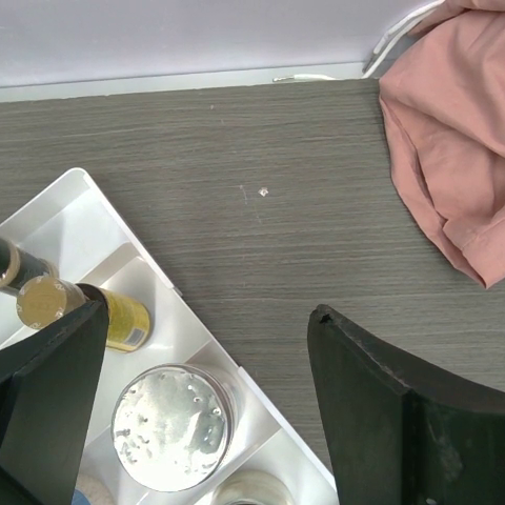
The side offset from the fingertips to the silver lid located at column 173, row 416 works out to 1.5 cm left.
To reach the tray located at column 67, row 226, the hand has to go left.
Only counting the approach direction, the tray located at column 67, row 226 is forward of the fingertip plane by 20.0 cm.
